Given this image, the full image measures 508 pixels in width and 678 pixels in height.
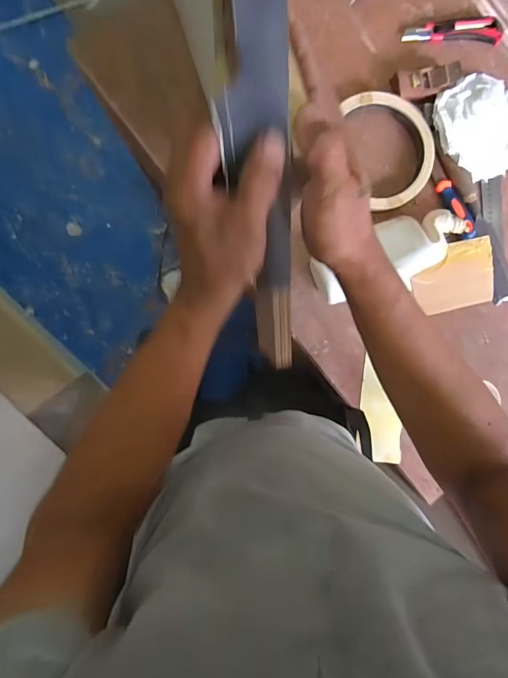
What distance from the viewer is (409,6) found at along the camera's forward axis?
593 mm

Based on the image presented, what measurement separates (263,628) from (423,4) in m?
0.853

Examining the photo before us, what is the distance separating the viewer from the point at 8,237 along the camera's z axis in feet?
4.365

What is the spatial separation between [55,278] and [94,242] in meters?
0.167

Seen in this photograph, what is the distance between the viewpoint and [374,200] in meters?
0.593

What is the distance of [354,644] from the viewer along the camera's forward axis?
193 mm

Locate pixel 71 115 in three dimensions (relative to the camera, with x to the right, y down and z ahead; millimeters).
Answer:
(-600, -754, 1313)

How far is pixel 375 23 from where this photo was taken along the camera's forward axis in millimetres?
596

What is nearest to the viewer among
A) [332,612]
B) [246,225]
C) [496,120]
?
[332,612]

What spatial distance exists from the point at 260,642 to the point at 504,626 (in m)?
0.118

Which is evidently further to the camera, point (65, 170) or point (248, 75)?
point (65, 170)

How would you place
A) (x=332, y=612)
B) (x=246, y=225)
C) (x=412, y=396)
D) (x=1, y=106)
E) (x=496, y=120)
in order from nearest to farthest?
(x=332, y=612), (x=246, y=225), (x=412, y=396), (x=496, y=120), (x=1, y=106)

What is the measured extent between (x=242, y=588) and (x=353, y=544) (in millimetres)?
70

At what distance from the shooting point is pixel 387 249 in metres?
0.618

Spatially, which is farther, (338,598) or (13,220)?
(13,220)

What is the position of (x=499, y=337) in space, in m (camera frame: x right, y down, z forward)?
(0.438, -0.006, 0.656)

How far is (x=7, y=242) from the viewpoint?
1.330 m

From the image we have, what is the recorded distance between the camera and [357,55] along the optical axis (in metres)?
0.601

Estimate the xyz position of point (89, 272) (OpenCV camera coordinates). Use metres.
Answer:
(-0.542, -0.235, 1.357)

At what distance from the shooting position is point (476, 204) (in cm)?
61.2

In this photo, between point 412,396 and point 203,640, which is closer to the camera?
point 203,640

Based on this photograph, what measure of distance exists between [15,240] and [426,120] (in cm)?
128.7

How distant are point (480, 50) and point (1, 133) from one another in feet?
4.576
